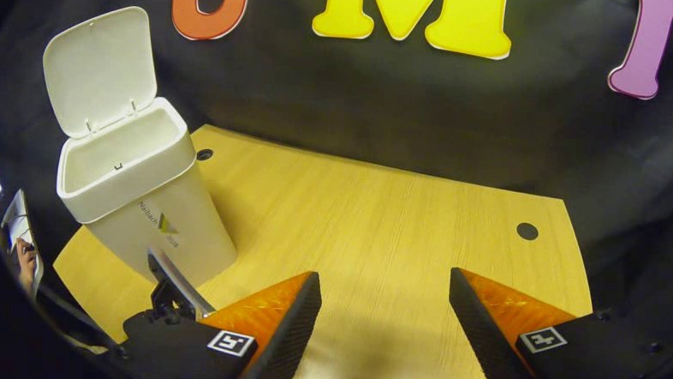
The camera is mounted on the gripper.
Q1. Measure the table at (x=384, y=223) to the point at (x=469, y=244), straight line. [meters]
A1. 0.182m

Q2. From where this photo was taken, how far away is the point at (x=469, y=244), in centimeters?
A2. 50.2cm

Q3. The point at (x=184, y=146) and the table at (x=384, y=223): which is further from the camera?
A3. The table at (x=384, y=223)

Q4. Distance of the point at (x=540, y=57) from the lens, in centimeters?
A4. 32.8cm

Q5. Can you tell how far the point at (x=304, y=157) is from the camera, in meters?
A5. 0.730m

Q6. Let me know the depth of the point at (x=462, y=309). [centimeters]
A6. 12.1cm

